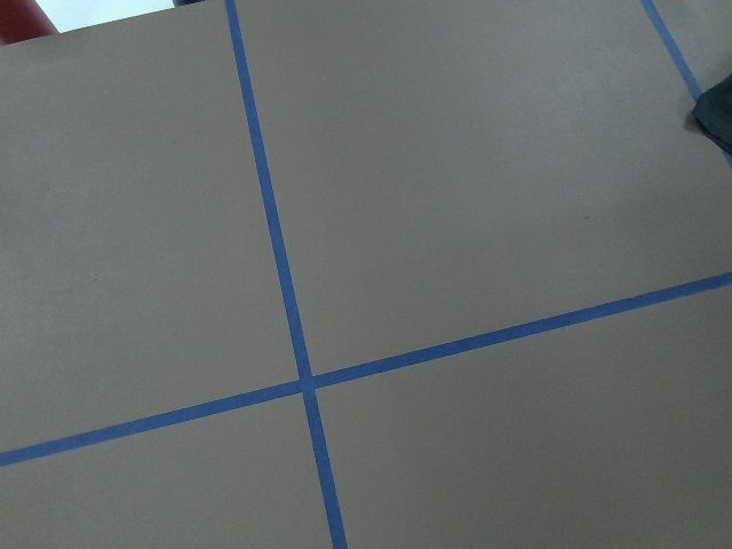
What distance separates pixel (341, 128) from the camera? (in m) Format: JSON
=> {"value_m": 0.487}
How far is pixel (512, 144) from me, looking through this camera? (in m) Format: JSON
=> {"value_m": 0.477}
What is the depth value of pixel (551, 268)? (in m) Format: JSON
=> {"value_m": 0.439}
